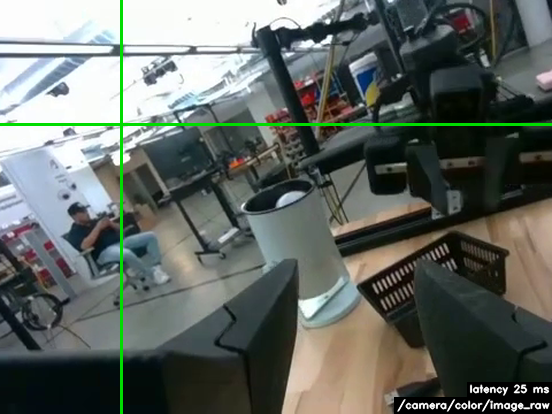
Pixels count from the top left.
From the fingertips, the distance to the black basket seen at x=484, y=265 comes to fifteen inches.
